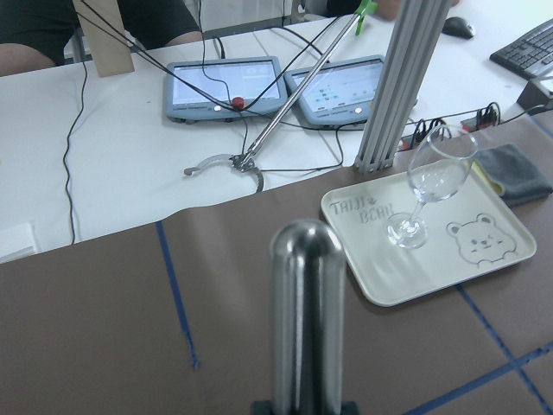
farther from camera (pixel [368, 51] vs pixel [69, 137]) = pixel [368, 51]
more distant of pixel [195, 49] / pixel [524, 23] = pixel [524, 23]
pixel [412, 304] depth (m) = 0.584
